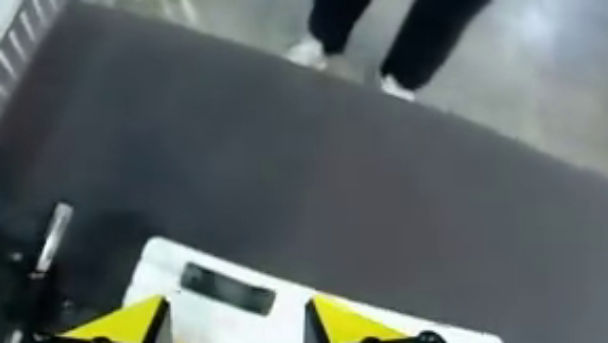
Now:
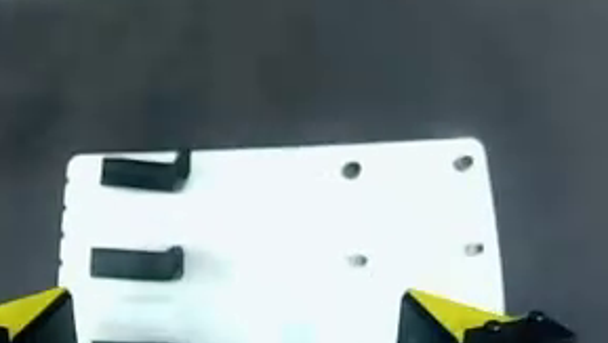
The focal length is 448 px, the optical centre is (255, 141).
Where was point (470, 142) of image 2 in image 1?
[492, 340]
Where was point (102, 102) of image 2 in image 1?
[194, 189]
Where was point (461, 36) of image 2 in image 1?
[523, 238]
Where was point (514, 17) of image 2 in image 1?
[571, 230]
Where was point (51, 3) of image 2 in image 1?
[166, 52]
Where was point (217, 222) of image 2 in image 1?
out of view
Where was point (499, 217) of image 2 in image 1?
out of view
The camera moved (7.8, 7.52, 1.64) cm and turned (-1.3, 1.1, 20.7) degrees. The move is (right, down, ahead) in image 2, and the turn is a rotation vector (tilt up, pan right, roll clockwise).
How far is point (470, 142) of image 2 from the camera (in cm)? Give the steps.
Match in image 1: (492, 340)
Lens distortion: too large to triangulate
Estimated depth ≈ 28.9 cm
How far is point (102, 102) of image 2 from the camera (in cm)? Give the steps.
Match in image 1: (194, 189)
Lens distortion: too large to triangulate
Estimated depth ≈ 32.6 cm
